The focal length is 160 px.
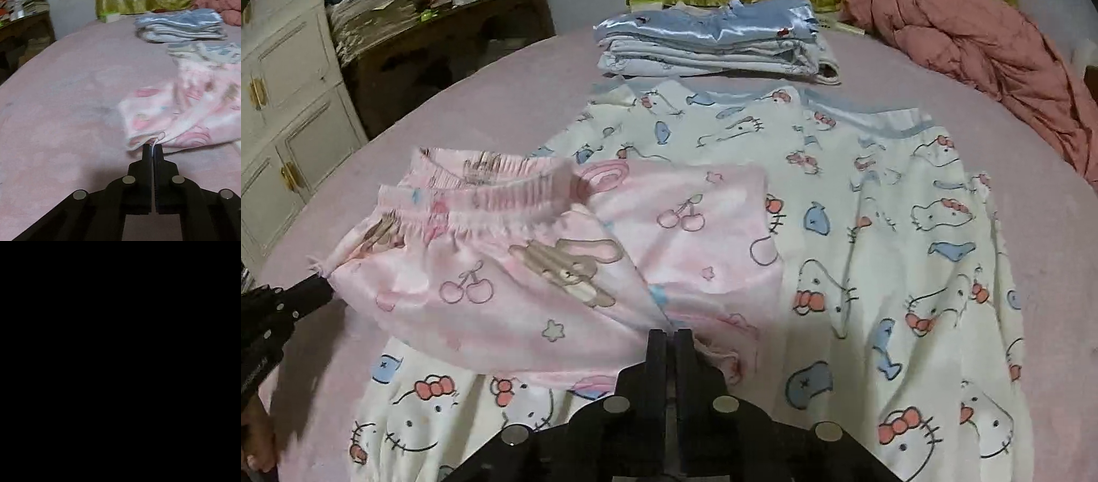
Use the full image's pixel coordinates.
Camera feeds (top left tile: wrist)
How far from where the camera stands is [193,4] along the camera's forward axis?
79.5 centimetres

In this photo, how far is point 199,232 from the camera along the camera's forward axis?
0.137ft

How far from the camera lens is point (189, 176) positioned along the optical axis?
120 mm

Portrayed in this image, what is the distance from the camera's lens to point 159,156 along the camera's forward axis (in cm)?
10.1

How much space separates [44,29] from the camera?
109.5 centimetres

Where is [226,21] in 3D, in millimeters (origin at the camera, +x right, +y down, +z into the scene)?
(638, -624, 667)

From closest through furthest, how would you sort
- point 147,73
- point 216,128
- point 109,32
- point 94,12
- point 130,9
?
point 216,128
point 147,73
point 109,32
point 130,9
point 94,12

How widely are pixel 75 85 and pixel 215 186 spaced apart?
25.8 cm

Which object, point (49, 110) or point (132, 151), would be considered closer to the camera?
point (132, 151)

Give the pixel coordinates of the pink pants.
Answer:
(201, 106)

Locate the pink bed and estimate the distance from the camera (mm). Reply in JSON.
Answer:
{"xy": [48, 116], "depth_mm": 215}

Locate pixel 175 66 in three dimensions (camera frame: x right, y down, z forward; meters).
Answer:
(0.105, -0.106, 0.280)

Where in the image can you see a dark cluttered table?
[3,36]

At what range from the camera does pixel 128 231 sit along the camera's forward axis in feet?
0.32

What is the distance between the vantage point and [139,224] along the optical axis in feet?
0.33

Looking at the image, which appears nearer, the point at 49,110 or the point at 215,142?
the point at 215,142

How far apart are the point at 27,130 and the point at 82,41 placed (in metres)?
0.46

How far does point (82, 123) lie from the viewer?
0.632 feet

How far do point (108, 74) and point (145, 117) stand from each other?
15.9 centimetres

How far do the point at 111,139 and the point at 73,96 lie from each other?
11.5 cm
